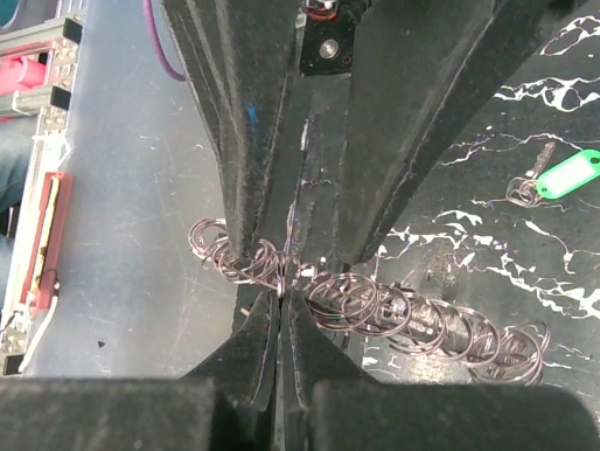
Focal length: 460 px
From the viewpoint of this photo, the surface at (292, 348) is 94 mm away.
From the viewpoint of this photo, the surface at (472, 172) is 389 mm away.
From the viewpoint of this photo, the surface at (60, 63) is 731 mm away.
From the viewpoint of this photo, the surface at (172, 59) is 602 mm away.
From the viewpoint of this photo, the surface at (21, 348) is 687 mm away.
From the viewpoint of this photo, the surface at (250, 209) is 112 mm away.
